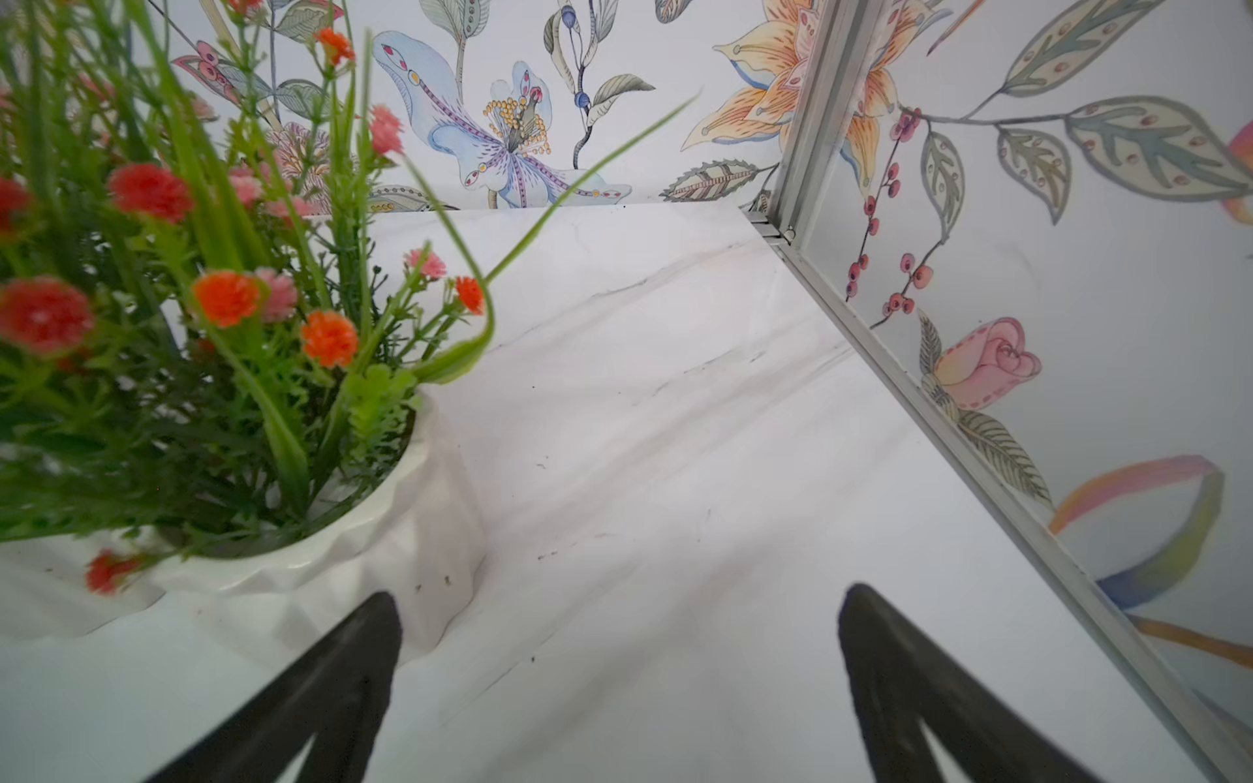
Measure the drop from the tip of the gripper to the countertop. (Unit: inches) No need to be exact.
3 inches
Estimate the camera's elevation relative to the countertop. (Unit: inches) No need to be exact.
7 inches
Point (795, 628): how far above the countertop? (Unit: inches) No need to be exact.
0 inches
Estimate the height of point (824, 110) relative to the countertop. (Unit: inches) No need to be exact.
3 inches
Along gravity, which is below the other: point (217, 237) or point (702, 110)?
point (702, 110)
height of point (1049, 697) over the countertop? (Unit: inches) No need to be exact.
0 inches
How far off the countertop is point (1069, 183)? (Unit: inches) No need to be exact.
4 inches
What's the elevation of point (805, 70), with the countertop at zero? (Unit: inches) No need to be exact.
4 inches
